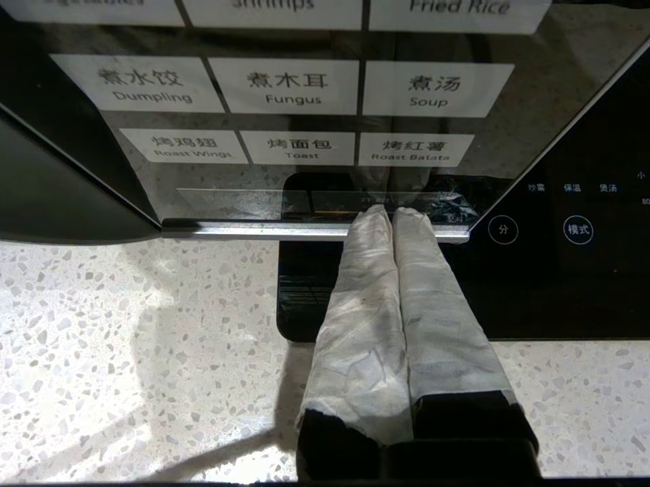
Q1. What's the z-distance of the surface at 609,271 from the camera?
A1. 18.6 cm.

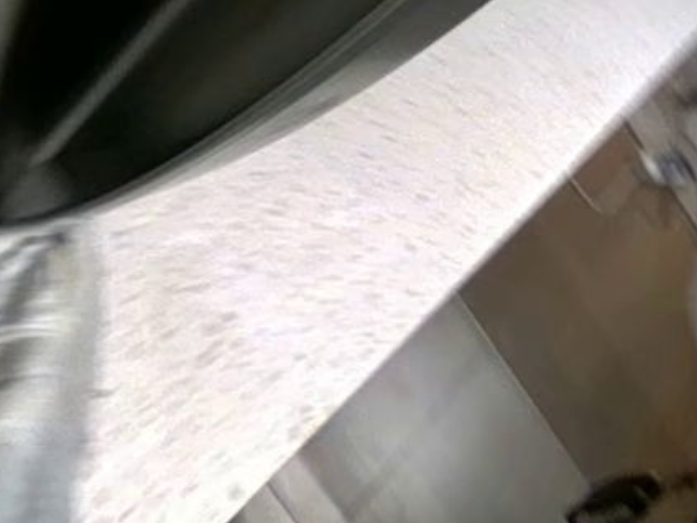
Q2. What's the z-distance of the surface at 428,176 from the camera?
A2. 43.2 cm.

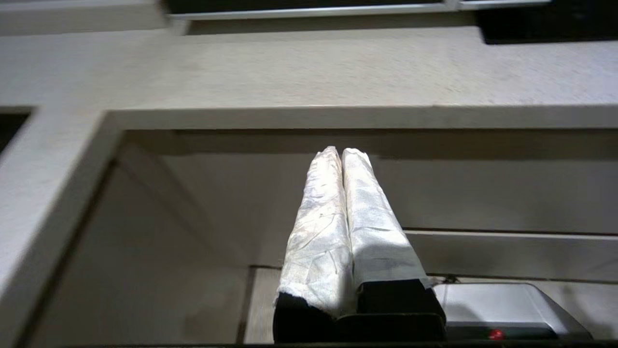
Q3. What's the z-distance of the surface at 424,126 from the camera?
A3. 37.7 cm.

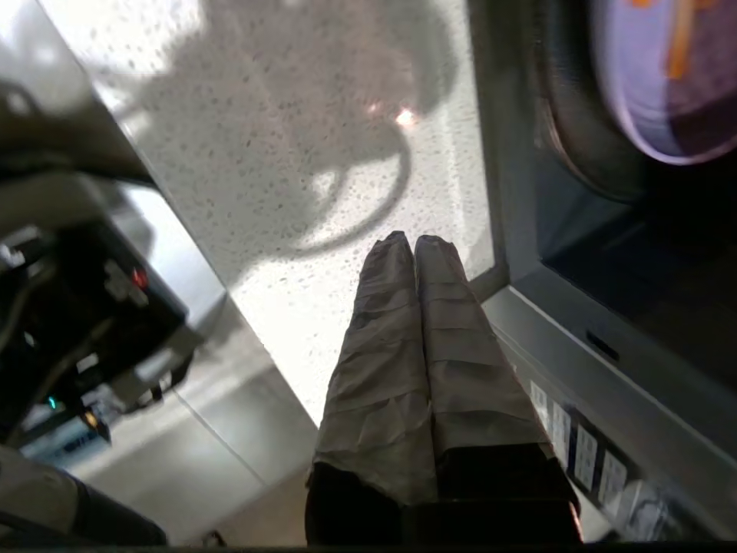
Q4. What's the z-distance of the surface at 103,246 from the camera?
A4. 86.7 cm.

